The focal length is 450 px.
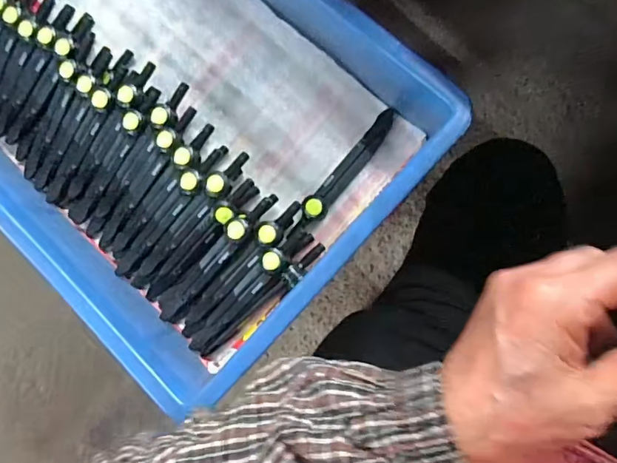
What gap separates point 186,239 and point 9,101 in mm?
215

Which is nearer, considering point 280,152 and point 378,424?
point 378,424

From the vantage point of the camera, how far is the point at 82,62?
0.387 metres

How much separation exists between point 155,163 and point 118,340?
145 millimetres

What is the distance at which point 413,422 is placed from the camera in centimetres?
19.1

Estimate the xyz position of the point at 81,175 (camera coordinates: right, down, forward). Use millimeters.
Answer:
(-195, -48, 386)

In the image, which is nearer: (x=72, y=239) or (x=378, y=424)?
(x=378, y=424)

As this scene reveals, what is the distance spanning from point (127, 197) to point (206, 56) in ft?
0.466

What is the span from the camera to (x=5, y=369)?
3.162ft

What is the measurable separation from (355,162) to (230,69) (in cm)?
13.9

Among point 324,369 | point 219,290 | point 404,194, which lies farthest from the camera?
point 219,290

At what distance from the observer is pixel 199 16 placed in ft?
1.316

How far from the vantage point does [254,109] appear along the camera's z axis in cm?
38.7

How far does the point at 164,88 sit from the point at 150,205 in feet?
0.349

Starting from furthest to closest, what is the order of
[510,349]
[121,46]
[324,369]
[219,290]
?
[121,46], [219,290], [324,369], [510,349]

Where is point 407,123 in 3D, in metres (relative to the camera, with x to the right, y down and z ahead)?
(0.080, -0.088, 0.366)

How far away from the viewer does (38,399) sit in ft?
3.033

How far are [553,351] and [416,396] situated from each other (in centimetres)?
5.9

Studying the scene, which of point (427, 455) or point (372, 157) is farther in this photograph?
point (372, 157)

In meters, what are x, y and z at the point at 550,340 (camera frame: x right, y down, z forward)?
(0.095, 0.043, 0.176)

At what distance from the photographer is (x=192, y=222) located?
1.191 ft

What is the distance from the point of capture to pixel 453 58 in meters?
0.895

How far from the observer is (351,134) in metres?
0.376
